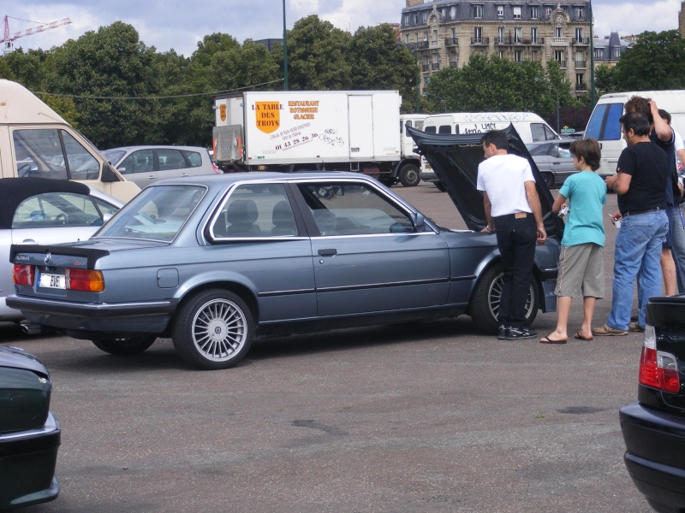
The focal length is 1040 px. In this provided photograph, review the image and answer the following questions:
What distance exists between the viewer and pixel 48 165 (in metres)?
13.3

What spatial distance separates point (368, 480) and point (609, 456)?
4.25 feet

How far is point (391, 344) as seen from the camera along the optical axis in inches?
356

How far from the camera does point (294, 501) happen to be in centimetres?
477

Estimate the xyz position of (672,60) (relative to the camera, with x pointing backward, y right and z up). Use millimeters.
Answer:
(-69938, 22241, 13241)

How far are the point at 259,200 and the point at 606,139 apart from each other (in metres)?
21.3

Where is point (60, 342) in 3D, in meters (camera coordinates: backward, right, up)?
(-9.59, -2.61, -0.79)

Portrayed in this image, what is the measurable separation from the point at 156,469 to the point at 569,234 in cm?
467

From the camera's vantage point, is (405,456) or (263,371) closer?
(405,456)

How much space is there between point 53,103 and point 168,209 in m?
52.7

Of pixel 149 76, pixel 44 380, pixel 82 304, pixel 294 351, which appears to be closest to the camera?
pixel 44 380

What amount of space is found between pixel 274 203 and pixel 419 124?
3276 cm

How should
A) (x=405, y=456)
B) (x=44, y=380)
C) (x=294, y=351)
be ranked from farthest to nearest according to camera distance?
(x=294, y=351), (x=405, y=456), (x=44, y=380)

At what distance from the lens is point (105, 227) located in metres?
8.61

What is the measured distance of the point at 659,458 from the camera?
3789 millimetres

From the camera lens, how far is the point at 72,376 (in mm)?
7809

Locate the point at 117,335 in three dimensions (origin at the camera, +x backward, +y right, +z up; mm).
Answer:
(-7840, -1698, -598)

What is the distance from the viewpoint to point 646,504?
4.62 m

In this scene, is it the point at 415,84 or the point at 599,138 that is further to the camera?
the point at 415,84

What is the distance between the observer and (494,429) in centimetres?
599

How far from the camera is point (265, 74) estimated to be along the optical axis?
71438 millimetres

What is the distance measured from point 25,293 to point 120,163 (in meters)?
15.5

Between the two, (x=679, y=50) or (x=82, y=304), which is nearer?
(x=82, y=304)
